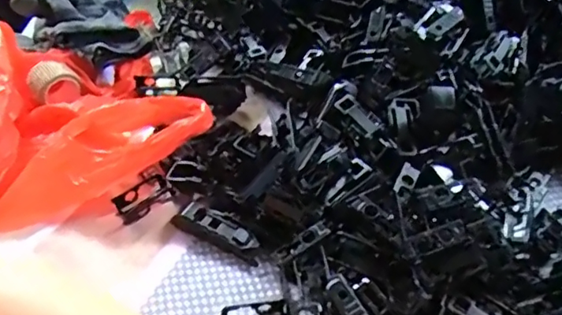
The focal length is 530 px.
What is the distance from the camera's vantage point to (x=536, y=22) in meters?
0.436

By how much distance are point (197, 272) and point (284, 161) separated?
8.9 cm

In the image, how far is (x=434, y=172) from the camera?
344 mm

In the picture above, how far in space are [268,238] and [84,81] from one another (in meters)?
0.209

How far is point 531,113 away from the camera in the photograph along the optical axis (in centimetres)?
39.2

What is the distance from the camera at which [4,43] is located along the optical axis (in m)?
0.419

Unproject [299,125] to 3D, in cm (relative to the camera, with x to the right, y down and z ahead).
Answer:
(1.4, -2.4, 40.6)

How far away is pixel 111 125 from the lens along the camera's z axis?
1.316 feet

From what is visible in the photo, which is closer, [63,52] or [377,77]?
[377,77]

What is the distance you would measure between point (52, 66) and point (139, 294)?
0.223 metres

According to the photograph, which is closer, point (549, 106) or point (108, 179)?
point (108, 179)

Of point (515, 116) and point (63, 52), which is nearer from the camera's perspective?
point (515, 116)

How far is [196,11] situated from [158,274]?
31.4 cm

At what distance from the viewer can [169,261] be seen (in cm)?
33.1

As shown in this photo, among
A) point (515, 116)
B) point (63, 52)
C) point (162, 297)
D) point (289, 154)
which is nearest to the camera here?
point (162, 297)

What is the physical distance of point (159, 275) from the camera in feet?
1.062

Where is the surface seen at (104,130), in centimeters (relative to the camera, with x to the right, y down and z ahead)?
(-13.3, -2.0, 40.1)

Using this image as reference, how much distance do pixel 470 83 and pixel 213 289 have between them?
230 mm

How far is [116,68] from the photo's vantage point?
0.459 metres

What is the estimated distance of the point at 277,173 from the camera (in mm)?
344

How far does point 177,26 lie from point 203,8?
0.036 metres

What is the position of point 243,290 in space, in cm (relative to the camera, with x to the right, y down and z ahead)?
(-2.2, 8.1, 32.1)

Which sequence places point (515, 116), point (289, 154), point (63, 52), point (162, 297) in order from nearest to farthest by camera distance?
point (162, 297)
point (289, 154)
point (515, 116)
point (63, 52)
